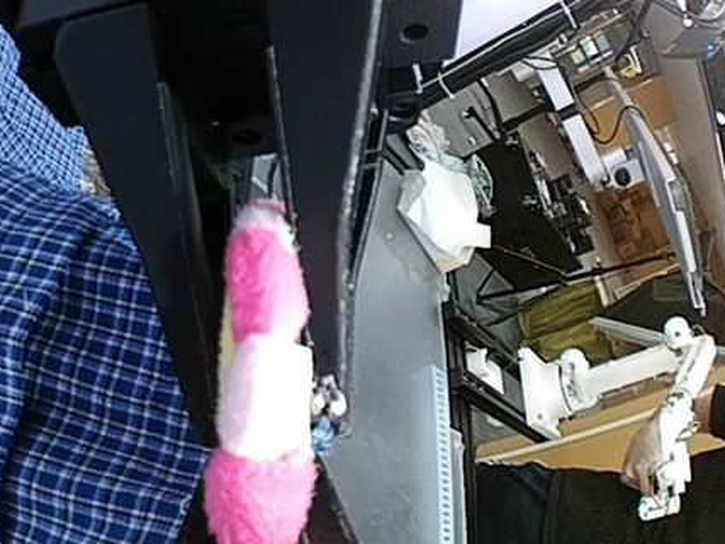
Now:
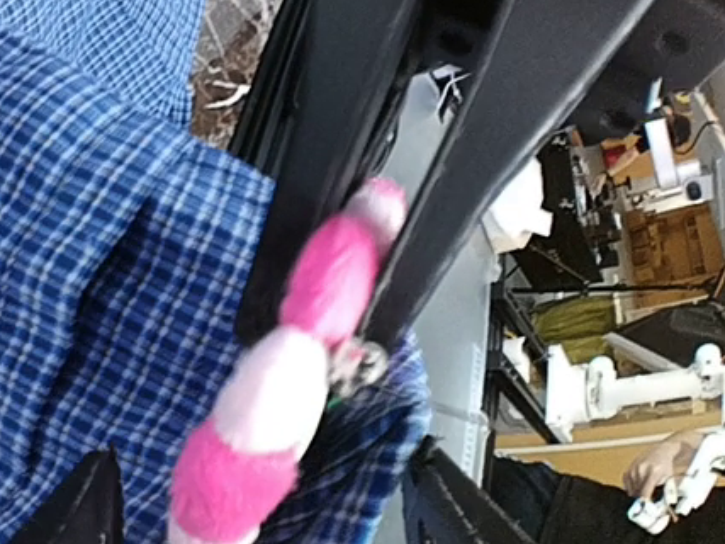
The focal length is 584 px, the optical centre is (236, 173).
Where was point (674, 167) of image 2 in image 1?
[599, 158]
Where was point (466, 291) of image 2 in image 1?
[414, 317]
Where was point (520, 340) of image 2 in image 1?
[483, 352]
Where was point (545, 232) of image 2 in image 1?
[487, 242]
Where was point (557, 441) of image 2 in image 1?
[545, 438]
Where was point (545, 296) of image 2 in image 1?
[529, 294]
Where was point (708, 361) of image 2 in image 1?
[677, 333]
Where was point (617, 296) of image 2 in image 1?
[598, 279]
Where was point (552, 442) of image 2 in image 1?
[540, 441]
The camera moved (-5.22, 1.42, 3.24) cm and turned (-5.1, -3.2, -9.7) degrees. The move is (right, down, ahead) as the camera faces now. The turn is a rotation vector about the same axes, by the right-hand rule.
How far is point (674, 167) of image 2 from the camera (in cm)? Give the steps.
Same point in image 1: (599, 158)
Lens distortion: too large to triangulate
Estimated depth ≈ 63.7 cm
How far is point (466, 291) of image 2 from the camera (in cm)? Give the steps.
Same point in image 1: (414, 317)
Lens distortion: too large to triangulate
Estimated depth ≈ 73.1 cm
